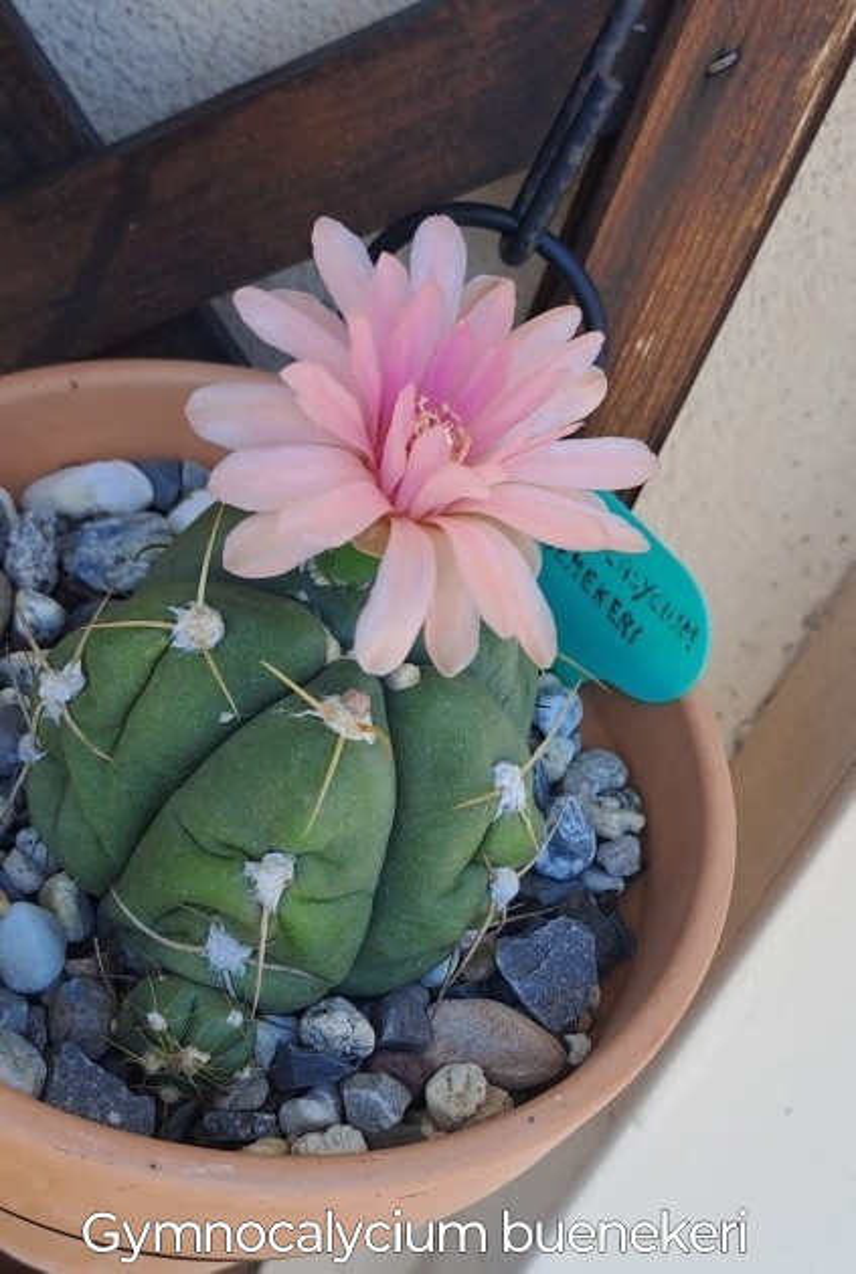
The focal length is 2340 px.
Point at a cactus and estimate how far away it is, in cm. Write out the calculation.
Pixel: (278, 783)
Edges: (39, 690), (521, 868)
Span in the image = sqrt((521 - 39)^2 + (868 - 690)^2) = 514 px
Actual span ≈ 7.1 cm
Distance = focal length * actual span / span in the image = 2340 * 7.1 / 514 = 32.3 cm
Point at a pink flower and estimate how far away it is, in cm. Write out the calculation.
Pixel: (419, 447)
Edges: (258, 290), (553, 658)
Span in the image = sqrt((553 - 258)^2 + (658 - 290)^2) = 472 px
Actual span ≈ 6.1 cm
Distance = focal length * actual span / span in the image = 2340 * 6.1 / 472 = 30.2 cm
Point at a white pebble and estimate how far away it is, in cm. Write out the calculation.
Pixel: (90, 490)
Edges: (21, 498), (150, 486)
Span in the image = sqrt((150 - 21)^2 + (498 - 486)^2) = 130 px
Actual span ≈ 2.2 cm
Distance = focal length * actual span / span in the image = 2340 * 2.2 / 130 = 39.6 cm
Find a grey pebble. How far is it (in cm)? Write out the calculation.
Pixel: (494, 1042)
Edges: (432, 1022), (565, 1068)
Span in the image = sqrt((565 - 432)^2 + (1068 - 1022)^2) = 141 px
Actual span ≈ 2.1 cm
Distance = focal length * actual span / span in the image = 2340 * 2.1 / 141 = 34.9 cm
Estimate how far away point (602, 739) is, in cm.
40.2
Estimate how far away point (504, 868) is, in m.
0.343
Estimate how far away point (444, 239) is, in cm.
31.6
